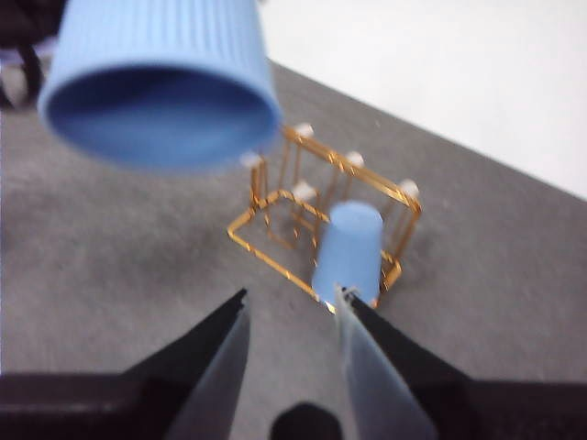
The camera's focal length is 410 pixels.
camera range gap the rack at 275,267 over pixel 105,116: 0.379m
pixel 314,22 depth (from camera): 0.848m
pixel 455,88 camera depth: 0.767m
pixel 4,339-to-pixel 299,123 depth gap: 0.358m
